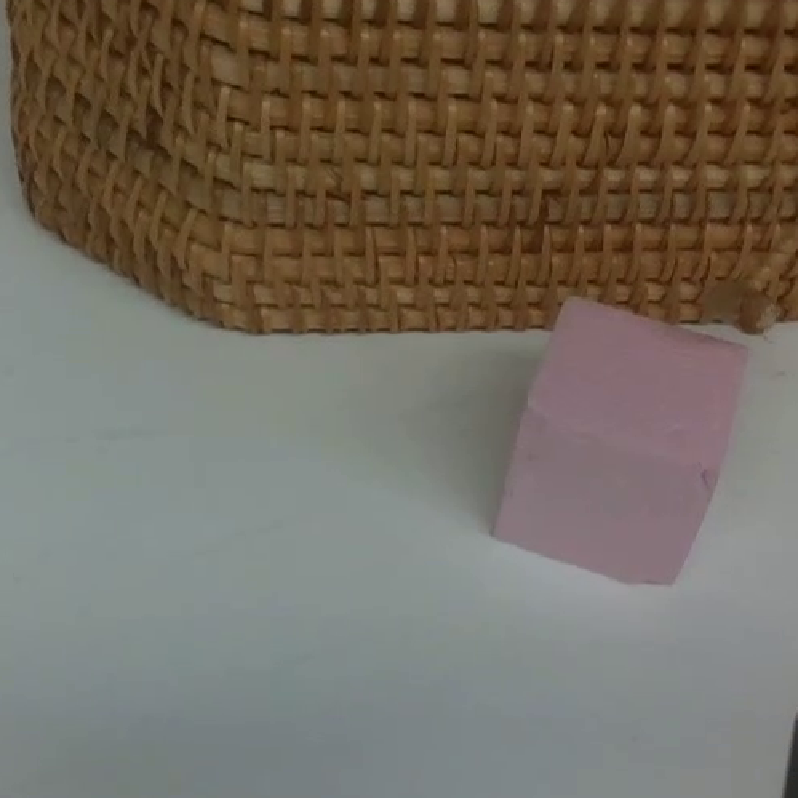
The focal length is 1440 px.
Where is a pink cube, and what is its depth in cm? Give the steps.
Location: (637, 381)
Edge pixels: (584, 566), (657, 324)
Apparent size = sqrt((657 - 584)^2 + (566 - 324)^2) = 253 px
Actual size ≈ 4.6 cm
Distance from the camera = focal length * actual size / apparent size = 1440 * 4.6 / 253 = 26.2 cm
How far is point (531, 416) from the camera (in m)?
0.248
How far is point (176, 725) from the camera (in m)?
0.236
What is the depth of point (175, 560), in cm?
26.0
